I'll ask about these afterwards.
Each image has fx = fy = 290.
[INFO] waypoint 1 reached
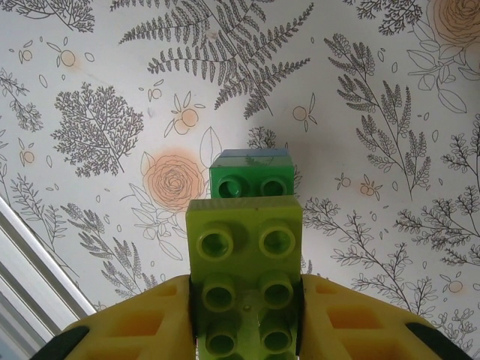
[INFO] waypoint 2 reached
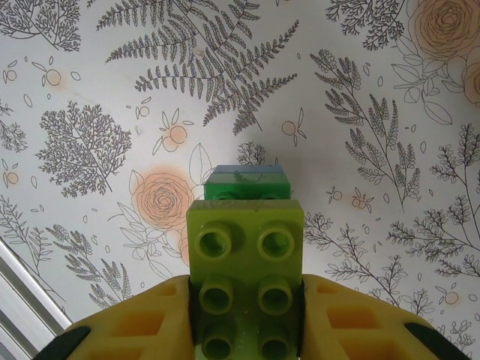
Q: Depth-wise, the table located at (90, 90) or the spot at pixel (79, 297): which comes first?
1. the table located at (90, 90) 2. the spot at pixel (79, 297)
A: 1
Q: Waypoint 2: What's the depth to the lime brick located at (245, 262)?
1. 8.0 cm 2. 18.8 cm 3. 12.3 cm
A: 1
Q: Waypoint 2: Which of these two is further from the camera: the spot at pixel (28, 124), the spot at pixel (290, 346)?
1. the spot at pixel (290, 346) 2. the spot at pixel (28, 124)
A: 2
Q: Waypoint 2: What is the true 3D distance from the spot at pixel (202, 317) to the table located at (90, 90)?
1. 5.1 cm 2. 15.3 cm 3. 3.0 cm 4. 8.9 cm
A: 2
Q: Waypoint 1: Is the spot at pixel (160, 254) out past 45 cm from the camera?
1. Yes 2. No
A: 2
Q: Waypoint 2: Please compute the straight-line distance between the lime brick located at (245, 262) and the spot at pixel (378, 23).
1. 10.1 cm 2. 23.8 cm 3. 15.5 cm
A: 3
